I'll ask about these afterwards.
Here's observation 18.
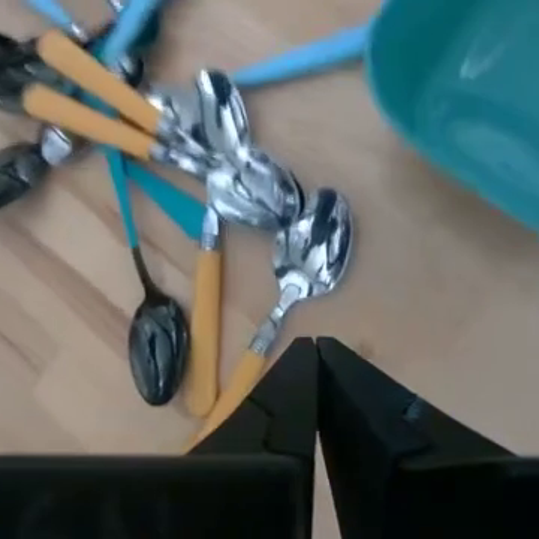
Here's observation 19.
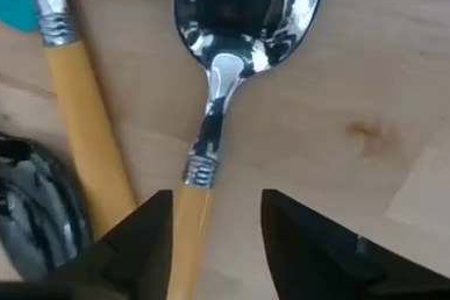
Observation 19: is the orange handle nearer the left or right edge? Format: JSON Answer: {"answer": "left"}
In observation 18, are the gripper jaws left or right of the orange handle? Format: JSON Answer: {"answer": "right"}
